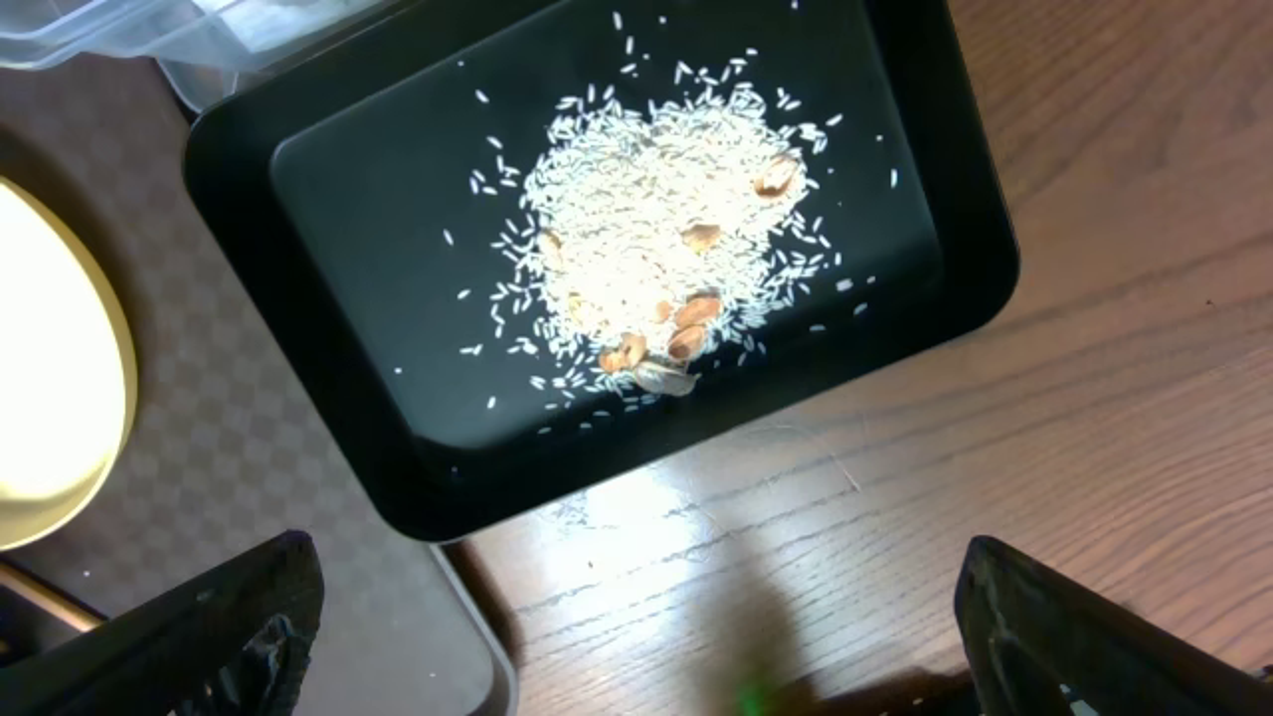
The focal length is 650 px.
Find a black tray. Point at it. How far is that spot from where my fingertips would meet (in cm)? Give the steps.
Where the fingertips would meet: at (629, 592), depth ≈ 9.5 cm
Black tray: at (333, 158), depth ≈ 26.5 cm
Ahead = object depth - fingertip depth = 26.5 - 9.5 = 17.0 cm
Right of the fingertips ≈ -12.3 cm
Down from the fingertips ≈ -11.6 cm
Distance = sqrt(ahead^2 + right^2 + down^2) = sqrt(17.0^2 + (-12.3)^2 + (-11.6)^2) = 24.0 cm
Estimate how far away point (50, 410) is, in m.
0.291
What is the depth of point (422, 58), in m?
0.251
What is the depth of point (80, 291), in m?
0.276
